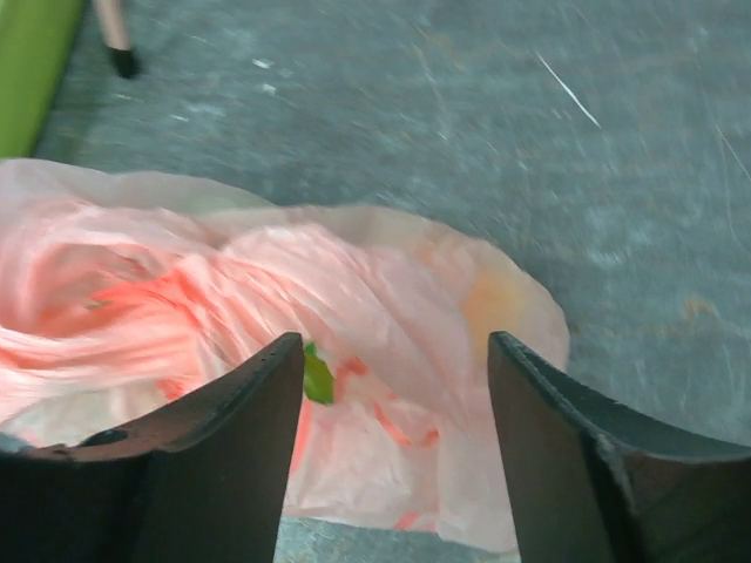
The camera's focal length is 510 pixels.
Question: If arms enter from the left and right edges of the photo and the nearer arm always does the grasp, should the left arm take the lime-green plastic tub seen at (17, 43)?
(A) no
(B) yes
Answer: (B) yes

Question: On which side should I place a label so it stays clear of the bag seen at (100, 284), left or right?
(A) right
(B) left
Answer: (A) right

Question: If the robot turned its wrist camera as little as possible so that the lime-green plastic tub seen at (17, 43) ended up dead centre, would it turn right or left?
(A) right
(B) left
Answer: (B) left

